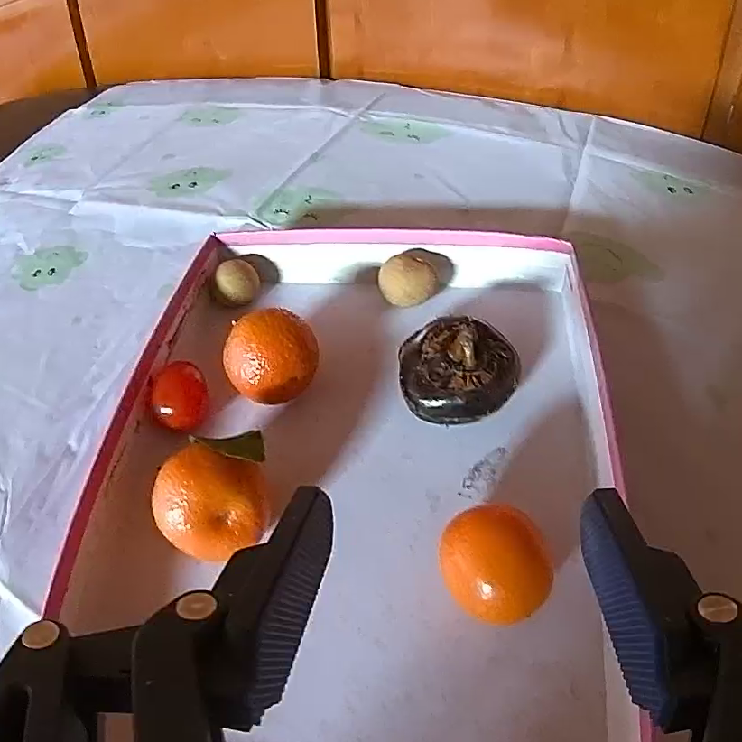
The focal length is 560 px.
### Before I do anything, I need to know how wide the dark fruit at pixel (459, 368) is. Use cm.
The dark fruit at pixel (459, 368) has a width of 5 centimeters.

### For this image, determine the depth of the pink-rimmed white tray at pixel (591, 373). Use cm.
Along the camera's viewing axis, the pink-rimmed white tray at pixel (591, 373) is 21 centimeters out.

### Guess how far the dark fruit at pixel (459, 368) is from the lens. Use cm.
Measured from the camera, the dark fruit at pixel (459, 368) is 21 centimeters away.

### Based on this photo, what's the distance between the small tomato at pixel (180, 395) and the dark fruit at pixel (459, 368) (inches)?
The distance separating the small tomato at pixel (180, 395) and the dark fruit at pixel (459, 368) is roughly 4 inches.

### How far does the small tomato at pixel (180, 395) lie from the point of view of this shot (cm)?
The small tomato at pixel (180, 395) sits 20 centimeters from the camera.

